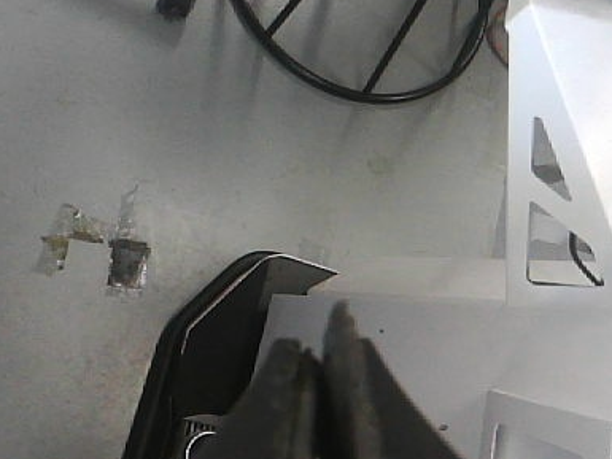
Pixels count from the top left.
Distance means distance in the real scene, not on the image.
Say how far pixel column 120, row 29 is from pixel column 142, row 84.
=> 8.8 centimetres
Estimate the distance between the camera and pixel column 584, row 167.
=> 45.1 centimetres
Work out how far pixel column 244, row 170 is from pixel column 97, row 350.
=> 32.7 centimetres
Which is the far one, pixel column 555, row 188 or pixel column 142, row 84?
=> pixel column 142, row 84
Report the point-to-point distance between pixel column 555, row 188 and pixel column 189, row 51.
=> 78.7 centimetres
